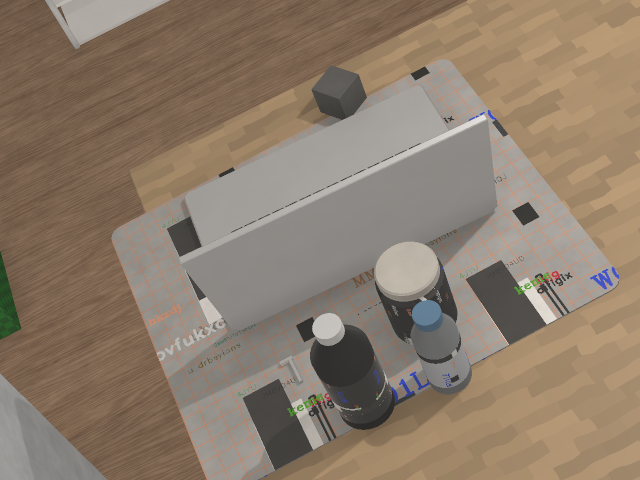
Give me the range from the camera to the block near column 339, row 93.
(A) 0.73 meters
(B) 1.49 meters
B
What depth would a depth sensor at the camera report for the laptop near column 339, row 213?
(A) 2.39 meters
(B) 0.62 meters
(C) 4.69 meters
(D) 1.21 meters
D
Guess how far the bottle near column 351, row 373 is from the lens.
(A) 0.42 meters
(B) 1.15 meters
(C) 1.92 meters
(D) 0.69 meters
B
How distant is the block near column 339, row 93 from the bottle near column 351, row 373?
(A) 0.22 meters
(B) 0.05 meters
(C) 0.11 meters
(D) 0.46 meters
D
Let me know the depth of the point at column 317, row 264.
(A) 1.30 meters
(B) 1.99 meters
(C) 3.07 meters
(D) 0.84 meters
A
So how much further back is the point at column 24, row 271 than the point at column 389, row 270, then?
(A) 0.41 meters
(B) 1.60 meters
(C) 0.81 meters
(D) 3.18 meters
B
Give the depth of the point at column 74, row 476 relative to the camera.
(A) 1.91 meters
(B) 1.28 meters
A
